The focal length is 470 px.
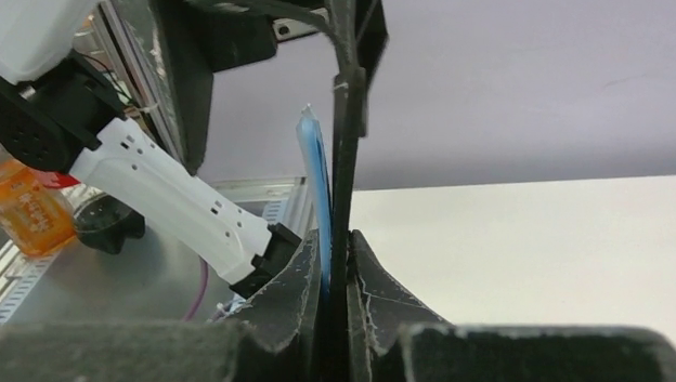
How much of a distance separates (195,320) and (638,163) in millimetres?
706

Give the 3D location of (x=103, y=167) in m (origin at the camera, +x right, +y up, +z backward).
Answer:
(-0.216, 0.022, -0.431)

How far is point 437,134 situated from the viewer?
747 millimetres

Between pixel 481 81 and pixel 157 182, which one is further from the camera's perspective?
pixel 481 81

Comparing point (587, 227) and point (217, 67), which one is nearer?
point (217, 67)

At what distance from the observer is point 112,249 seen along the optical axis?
737 millimetres

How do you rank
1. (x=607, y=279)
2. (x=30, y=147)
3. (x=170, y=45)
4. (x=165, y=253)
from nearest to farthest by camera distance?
(x=170, y=45) → (x=30, y=147) → (x=607, y=279) → (x=165, y=253)

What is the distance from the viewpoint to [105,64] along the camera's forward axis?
2.298 ft

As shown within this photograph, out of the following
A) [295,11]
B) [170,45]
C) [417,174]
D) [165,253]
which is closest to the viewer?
[170,45]

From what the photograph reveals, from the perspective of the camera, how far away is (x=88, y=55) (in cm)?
68.4

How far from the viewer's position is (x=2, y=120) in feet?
1.31

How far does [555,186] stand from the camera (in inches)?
28.21

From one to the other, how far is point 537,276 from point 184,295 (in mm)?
477

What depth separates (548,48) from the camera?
0.64 m

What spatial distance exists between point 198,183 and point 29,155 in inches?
5.99

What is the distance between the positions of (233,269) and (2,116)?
24.6 cm

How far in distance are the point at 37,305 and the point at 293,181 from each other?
1.419ft

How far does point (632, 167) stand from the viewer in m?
0.74

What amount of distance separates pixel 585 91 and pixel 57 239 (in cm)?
85.3

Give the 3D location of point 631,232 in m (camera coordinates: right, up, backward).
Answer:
(0.394, -0.055, -0.625)

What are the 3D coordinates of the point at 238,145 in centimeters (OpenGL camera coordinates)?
(-17.1, 7.9, -80.7)

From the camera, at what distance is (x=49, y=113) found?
403mm

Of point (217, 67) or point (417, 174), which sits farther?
point (417, 174)
